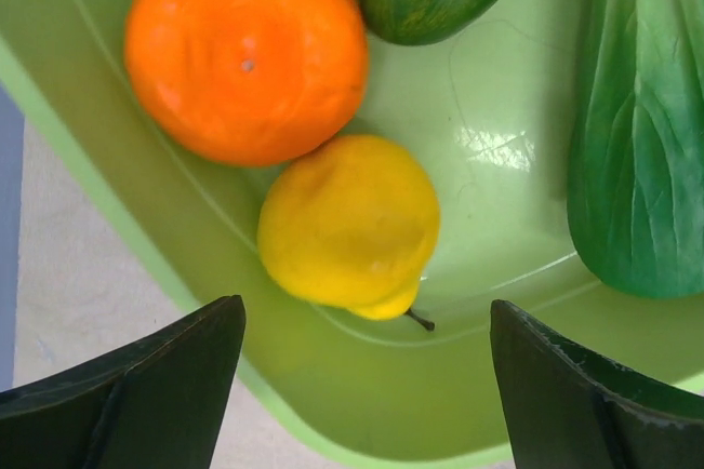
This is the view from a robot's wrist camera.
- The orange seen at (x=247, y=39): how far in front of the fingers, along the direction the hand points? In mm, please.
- ~66 mm
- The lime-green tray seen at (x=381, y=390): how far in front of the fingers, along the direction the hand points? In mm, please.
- ~5 mm
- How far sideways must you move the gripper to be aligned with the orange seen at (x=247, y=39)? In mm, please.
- Left: 39 mm
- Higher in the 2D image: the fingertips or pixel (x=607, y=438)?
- The fingertips
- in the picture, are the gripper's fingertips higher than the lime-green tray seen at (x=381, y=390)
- Yes
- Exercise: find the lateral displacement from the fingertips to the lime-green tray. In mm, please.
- Right: 4 mm
